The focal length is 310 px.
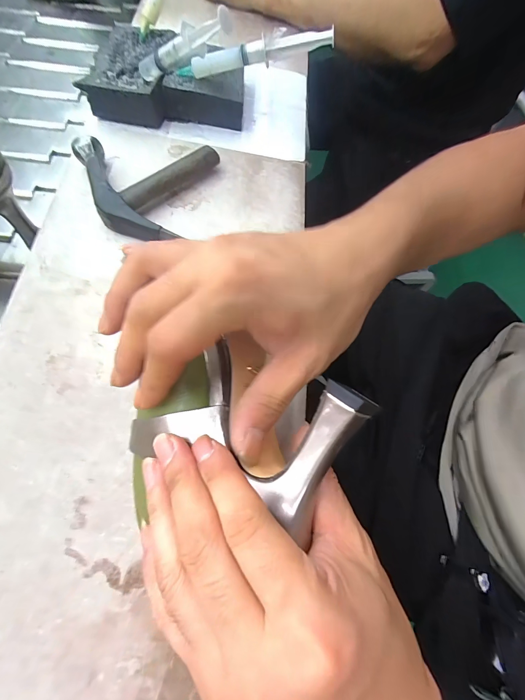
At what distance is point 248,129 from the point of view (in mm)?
358

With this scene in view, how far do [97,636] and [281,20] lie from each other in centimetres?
73.3

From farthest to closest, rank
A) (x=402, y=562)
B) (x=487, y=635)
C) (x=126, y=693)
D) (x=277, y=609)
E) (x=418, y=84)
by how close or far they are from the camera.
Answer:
(x=418, y=84) > (x=402, y=562) > (x=487, y=635) > (x=126, y=693) > (x=277, y=609)

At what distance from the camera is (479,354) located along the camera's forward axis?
1.214 ft

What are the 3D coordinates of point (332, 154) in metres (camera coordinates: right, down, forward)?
(0.163, -0.458, 0.717)

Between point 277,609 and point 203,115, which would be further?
point 203,115

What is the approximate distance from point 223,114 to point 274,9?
0.26 meters

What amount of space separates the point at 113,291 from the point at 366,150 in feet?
2.48

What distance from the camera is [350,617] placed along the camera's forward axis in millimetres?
108

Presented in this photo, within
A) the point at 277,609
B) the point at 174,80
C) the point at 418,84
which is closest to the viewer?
the point at 277,609

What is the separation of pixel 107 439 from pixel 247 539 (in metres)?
0.15

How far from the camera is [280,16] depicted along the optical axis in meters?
0.45

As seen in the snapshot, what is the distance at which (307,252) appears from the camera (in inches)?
6.21

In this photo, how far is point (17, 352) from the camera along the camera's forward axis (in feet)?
0.79

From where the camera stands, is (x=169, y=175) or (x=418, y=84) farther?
(x=418, y=84)

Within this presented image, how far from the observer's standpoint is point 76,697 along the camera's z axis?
171 mm

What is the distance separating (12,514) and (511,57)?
3.012ft

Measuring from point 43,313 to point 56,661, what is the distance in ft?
0.77

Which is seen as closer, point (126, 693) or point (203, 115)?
point (126, 693)

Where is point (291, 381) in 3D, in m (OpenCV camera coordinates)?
(0.015, 0.016, 0.157)

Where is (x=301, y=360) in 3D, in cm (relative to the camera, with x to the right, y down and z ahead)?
(2.0, 0.5, 15.6)

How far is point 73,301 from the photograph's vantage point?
261mm

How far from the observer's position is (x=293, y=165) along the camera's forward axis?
1.117 ft
